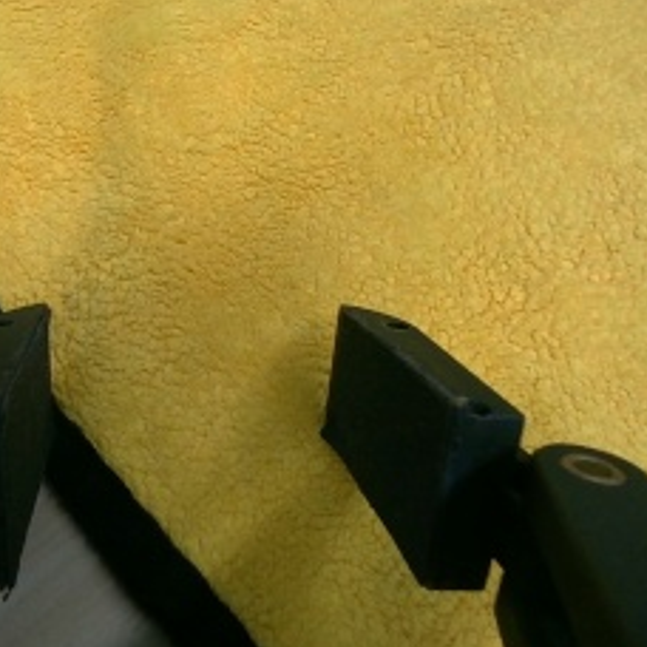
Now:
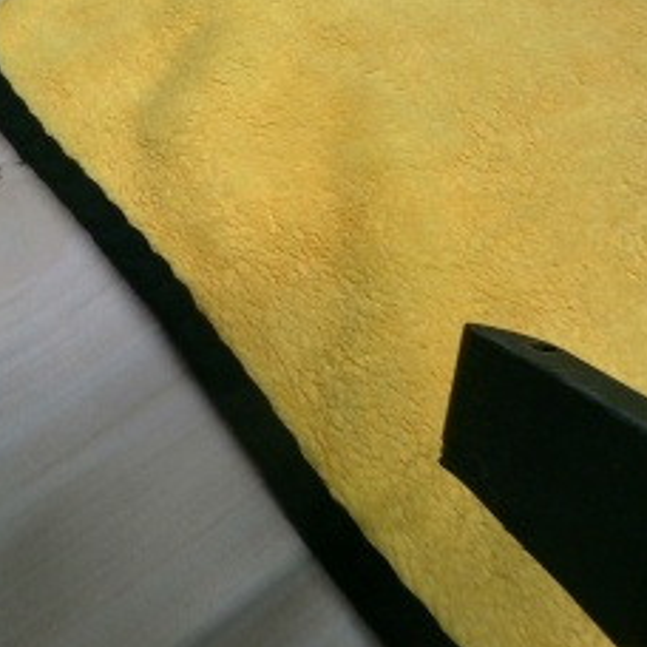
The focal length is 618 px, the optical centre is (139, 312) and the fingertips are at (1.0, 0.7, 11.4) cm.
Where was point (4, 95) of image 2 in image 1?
out of view
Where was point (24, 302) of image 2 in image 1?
out of view
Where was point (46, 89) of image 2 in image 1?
out of view
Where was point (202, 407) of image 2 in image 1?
out of view
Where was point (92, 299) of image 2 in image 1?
out of view
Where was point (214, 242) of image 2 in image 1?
out of view
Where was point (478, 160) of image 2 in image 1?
[266, 26]
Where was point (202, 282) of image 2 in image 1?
out of view
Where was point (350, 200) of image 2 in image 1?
[113, 84]
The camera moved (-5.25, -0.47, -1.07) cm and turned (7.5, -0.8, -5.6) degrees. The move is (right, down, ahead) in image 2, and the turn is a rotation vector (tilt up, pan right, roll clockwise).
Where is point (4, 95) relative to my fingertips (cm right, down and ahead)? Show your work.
In image 1: out of view, so can't triangulate
Depth by eye ~ 17.4 cm
Right of the camera = (x - centre x) * depth / focal length = (4 - 139) * 17.4 / 618 = -3.8 cm
Down from the camera = (y - centre y) * depth / focal length = (95 - 312) * 17.4 / 618 = -6.1 cm
From the fingertips = (right, down, depth) - fingertips = (-3.8, -6.1, 17.4) - (1.0, 0.7, 11.4) = (-4.8, -6.8, 6.0) cm
Between the fingers? no
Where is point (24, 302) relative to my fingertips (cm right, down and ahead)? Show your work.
In image 1: out of view, so can't triangulate
Depth by eye ~ 14.2 cm
Right of the camera = (x - centre x) * depth / focal length = (24 - 139) * 14.2 / 618 = -2.6 cm
Down from the camera = (y - centre y) * depth / focal length = (302 - 312) * 14.2 / 618 = -0.2 cm
From the fingertips = (right, down, depth) - fingertips = (-2.6, -0.2, 14.2) - (1.0, 0.7, 11.4) = (-3.6, -0.9, 2.8) cm
Between the fingers? no
